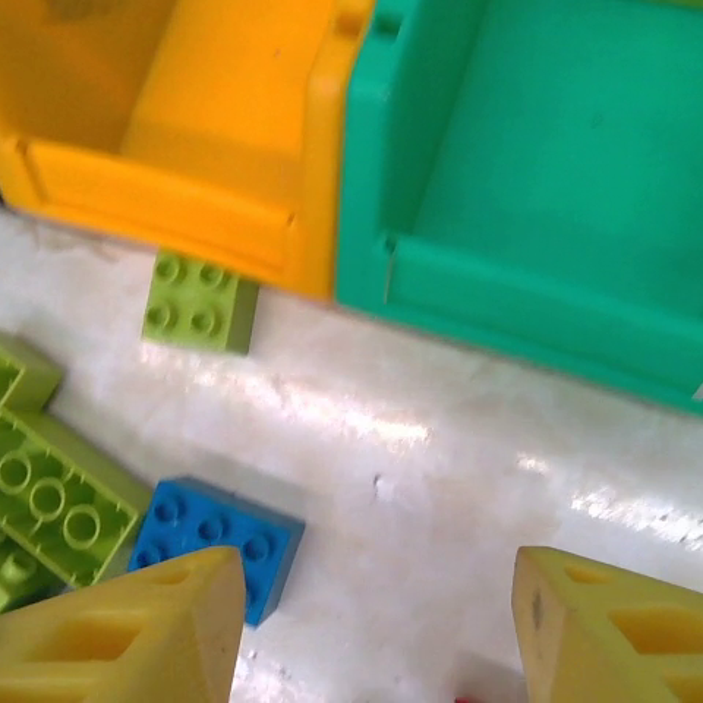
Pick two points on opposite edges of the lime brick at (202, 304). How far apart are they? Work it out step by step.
Actual size ≈ 3.6 cm
Opposite edges: (149, 294), (254, 314)
Apparent size = √((254 − 149)² + (314 − 294)²) = 107 px
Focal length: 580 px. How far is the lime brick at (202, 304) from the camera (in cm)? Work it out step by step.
Distance = focal length × actual size ÷ apparent size = 580 × 3.6 ÷ 107 = 19.5 cm
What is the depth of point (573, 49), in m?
0.200
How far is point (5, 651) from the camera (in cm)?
6.1
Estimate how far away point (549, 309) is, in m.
0.153
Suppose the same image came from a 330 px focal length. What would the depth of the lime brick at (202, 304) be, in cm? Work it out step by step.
Distance = focal length × actual size ÷ apparent size = 330 × 3.6 ÷ 107 = 11.1 cm
